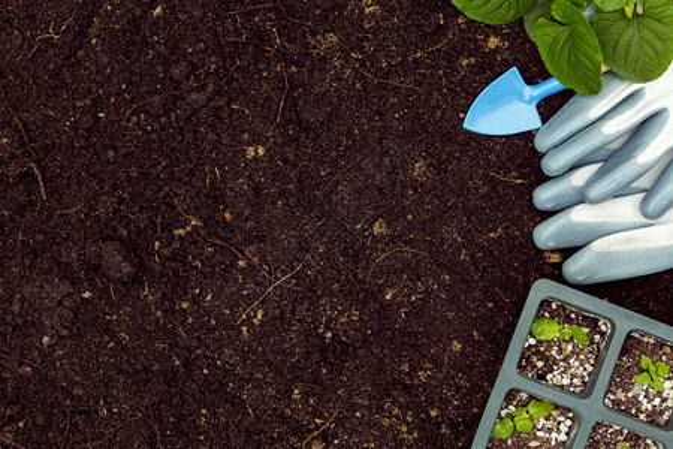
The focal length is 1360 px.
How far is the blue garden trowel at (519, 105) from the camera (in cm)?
71.1
